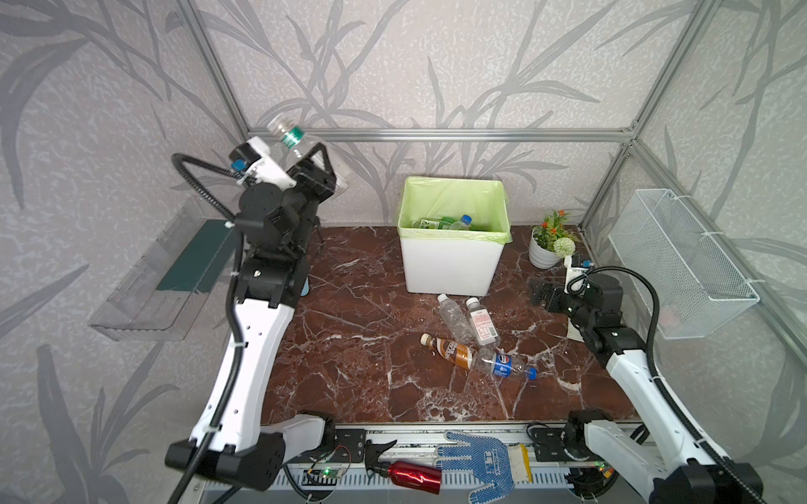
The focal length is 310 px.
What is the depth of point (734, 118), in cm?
68.6
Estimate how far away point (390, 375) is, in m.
0.86
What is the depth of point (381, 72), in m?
0.86
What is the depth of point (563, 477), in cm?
71.4
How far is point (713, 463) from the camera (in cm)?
40.4
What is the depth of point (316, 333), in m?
0.94
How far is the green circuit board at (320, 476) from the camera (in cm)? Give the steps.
Edge pixels: (302, 476), (339, 476)
Actual span ≈ 8.4 cm
Apparent span = 339 - 302 = 37 px
Distance = focal length · actual span / apparent span = 310 · 8.4 / 37 = 70.4 cm
